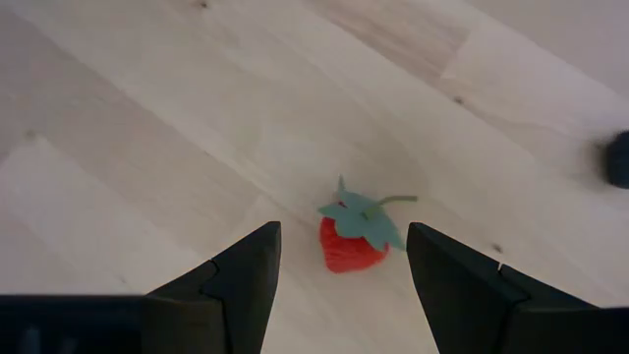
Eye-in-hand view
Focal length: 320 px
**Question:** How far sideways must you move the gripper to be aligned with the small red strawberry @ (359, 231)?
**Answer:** Right by 0.3 inches.

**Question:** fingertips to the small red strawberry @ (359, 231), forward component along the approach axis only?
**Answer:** 1.2 inches.

